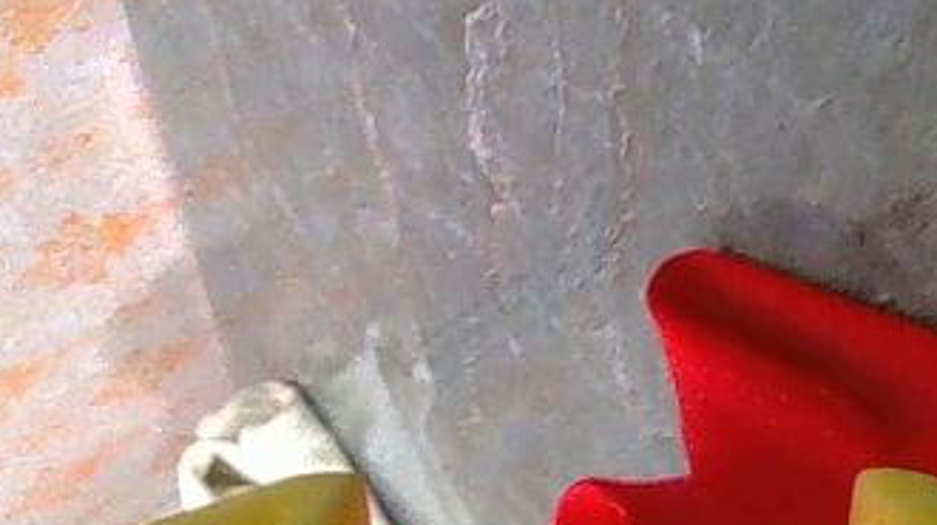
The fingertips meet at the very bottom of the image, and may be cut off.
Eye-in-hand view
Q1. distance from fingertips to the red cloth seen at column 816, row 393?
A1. Roughly 33 millimetres.

